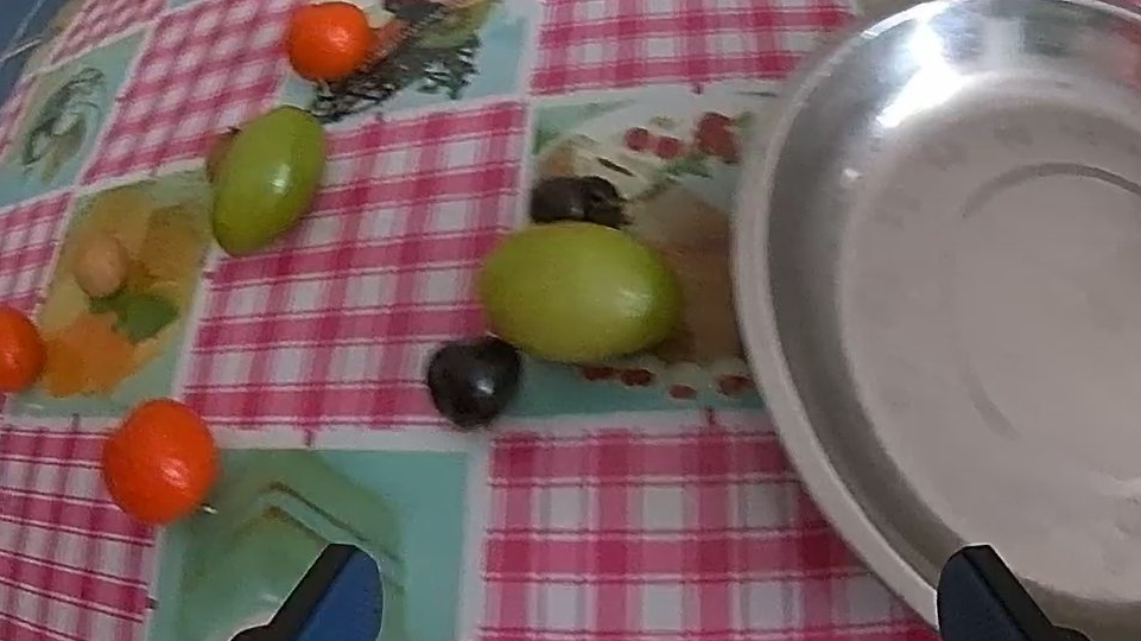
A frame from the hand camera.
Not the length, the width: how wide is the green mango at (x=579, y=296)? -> 4 cm
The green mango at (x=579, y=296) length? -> 5 cm
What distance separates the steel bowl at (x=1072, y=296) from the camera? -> 20 cm
